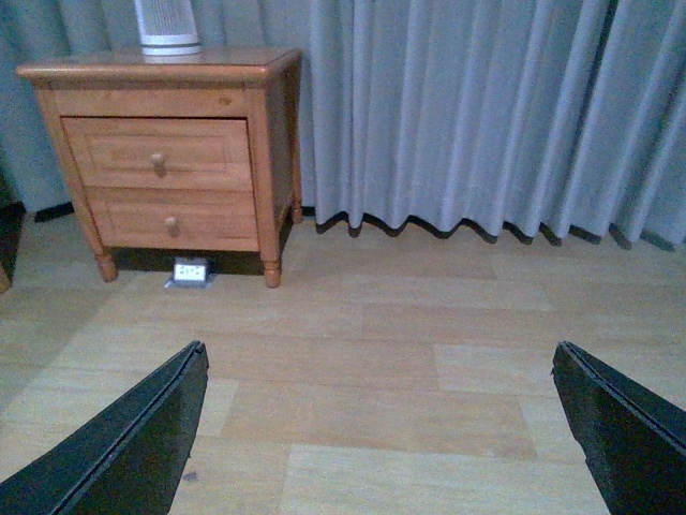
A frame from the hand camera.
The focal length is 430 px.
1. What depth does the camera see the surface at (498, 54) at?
102.6 centimetres
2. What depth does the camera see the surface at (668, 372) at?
82.8 centimetres
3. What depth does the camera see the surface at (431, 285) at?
108.3 centimetres
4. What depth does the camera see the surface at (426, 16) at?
97.8 centimetres
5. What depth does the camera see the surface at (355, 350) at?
88.0 centimetres
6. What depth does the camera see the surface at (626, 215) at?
116.8 centimetres
